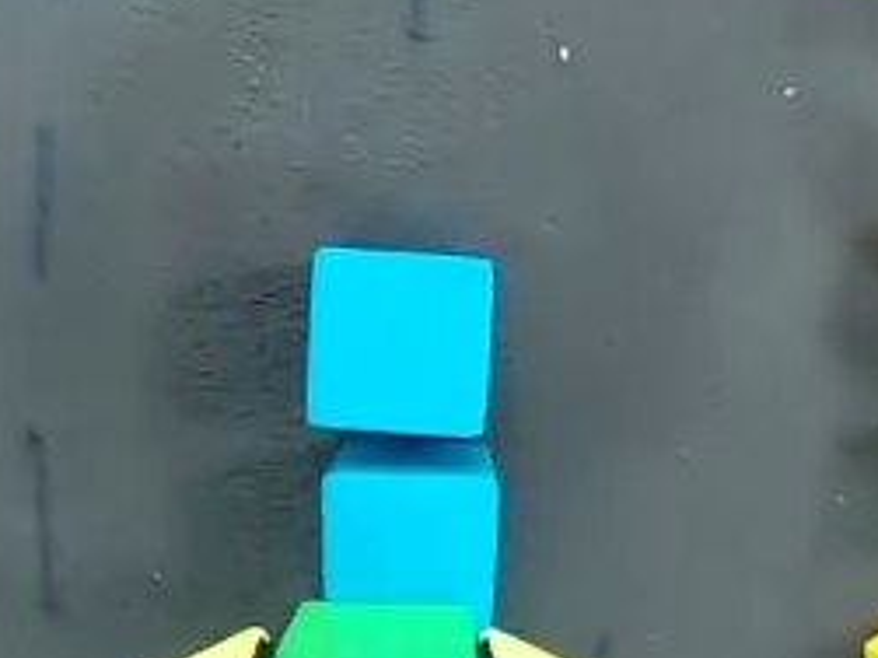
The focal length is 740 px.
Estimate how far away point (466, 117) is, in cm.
14.6
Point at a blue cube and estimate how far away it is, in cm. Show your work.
Pixel: (397, 320)
Edge pixels: (308, 338), (493, 348)
Apparent span = sqrt((493 - 308)^2 + (348 - 338)^2) = 185 px
Actual span ≈ 3.1 cm
Depth = focal length * actual span / apparent span = 740 * 3.1 / 185 = 12.4 cm
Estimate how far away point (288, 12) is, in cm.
14.7
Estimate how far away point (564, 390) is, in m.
0.149
